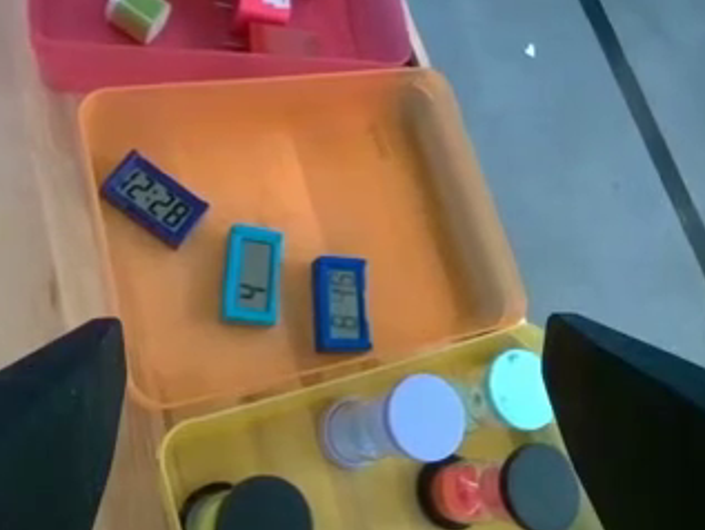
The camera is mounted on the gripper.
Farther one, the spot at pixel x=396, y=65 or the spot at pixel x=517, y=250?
the spot at pixel x=517, y=250
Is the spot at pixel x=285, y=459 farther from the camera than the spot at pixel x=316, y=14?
no
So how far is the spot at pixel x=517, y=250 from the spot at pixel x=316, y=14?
1197 mm
